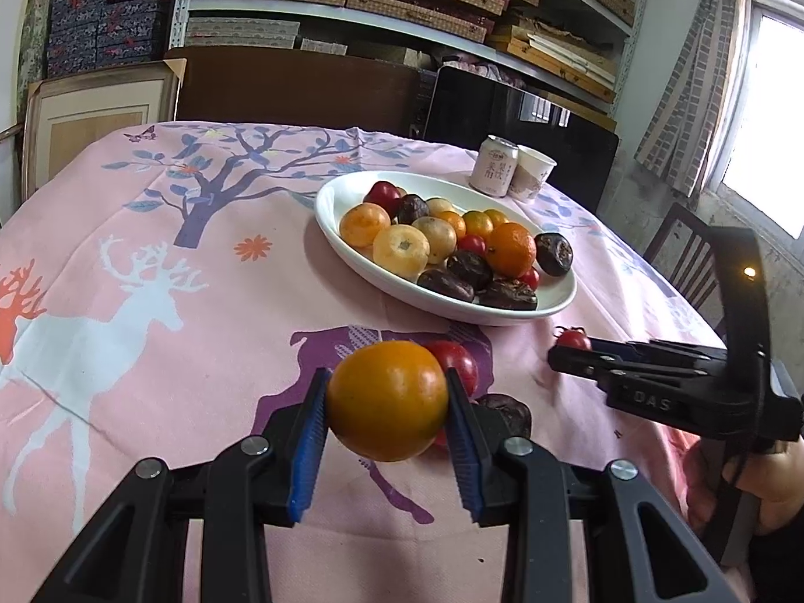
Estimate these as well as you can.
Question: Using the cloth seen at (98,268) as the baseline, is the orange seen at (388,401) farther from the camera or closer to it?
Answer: closer

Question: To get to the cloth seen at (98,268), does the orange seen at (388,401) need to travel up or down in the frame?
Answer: up

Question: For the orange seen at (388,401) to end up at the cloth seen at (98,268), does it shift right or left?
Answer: left

